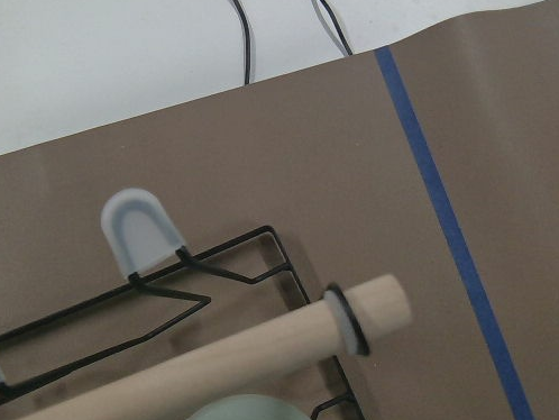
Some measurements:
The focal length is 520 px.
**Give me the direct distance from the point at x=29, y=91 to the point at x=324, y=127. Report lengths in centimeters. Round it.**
Measured point to point, the point at x=29, y=91 and the point at x=324, y=127 are 28 cm apart.

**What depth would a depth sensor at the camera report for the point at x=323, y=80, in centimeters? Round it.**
From where the picture was taken, the point at x=323, y=80 is about 34 cm away.

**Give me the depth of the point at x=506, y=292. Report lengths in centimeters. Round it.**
The distance from the camera to the point at x=506, y=292 is 31 cm.

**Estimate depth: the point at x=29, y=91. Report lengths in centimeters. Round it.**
The range from the camera to the point at x=29, y=91 is 45 cm.

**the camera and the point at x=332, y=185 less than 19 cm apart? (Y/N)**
N

